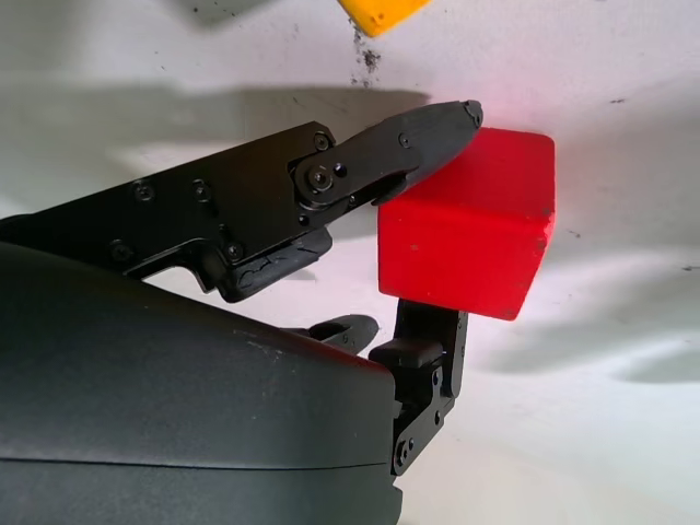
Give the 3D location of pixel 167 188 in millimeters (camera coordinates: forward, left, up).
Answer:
(76, 34, 13)

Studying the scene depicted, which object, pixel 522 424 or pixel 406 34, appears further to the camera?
pixel 522 424

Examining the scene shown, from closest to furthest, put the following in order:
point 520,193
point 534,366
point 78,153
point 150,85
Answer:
1. point 520,193
2. point 150,85
3. point 78,153
4. point 534,366

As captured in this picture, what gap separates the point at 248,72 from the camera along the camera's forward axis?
15.0 cm

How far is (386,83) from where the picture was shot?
0.139 metres

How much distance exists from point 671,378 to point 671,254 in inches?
4.63

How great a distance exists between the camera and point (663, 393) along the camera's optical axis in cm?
25.7

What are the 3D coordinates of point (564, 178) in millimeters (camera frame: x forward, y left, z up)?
(149, -72, 30)

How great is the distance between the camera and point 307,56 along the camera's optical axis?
138mm

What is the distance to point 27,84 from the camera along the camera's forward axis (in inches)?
7.39

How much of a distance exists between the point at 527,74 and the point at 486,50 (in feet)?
0.046

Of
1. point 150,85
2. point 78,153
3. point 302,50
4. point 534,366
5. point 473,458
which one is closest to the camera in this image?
point 302,50

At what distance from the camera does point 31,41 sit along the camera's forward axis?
165 mm

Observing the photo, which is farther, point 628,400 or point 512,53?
point 628,400

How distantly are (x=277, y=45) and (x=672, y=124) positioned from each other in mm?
121

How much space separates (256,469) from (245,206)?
4.6cm

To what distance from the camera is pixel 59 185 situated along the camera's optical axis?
25.8 cm

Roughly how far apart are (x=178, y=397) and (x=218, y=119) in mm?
144

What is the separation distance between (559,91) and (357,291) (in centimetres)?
16.4

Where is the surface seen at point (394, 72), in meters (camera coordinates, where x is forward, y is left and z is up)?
(0.134, -0.011, 0.060)

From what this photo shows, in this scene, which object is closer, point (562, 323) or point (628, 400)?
point (562, 323)

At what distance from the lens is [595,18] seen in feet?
0.347

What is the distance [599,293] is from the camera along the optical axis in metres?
0.198
